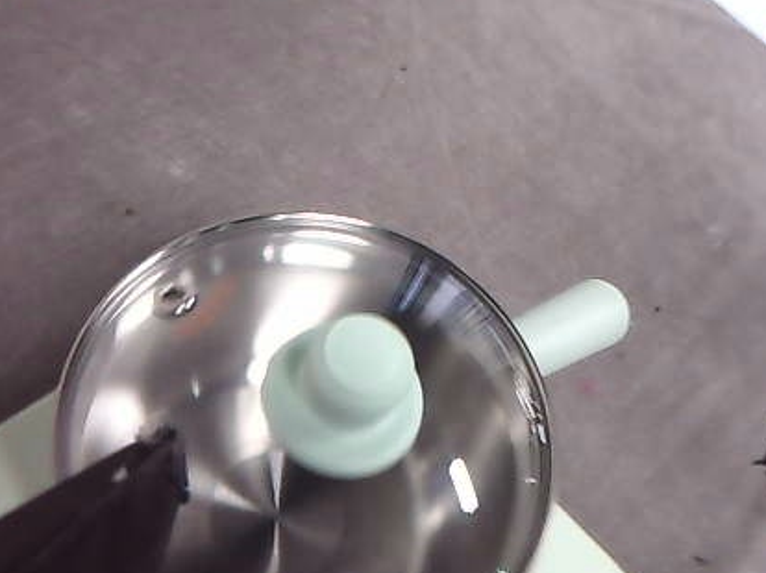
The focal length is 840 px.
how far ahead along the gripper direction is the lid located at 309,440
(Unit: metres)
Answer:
~0.102 metres.
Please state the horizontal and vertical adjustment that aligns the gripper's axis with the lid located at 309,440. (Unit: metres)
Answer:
0.050 metres to the left, 0.066 metres down.
